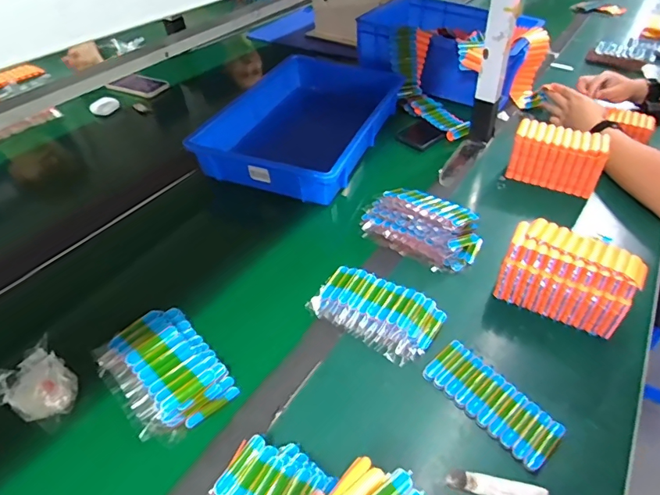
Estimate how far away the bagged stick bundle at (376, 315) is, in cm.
59.5
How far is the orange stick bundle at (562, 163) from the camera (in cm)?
83.1
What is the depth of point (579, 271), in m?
0.559
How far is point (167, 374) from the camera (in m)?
0.514
